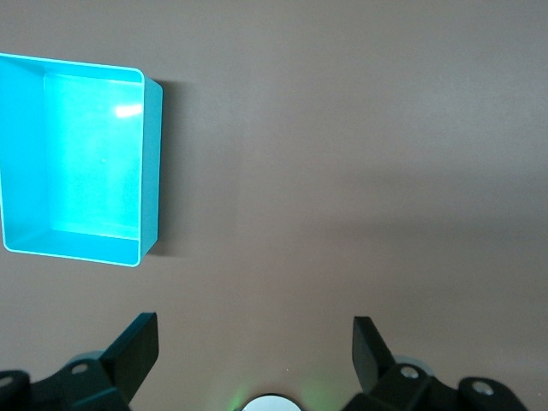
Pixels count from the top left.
For this image, determine the depth of the turquoise bin. [inches]
Not visible? Then just say "n/a". 22.6 inches.
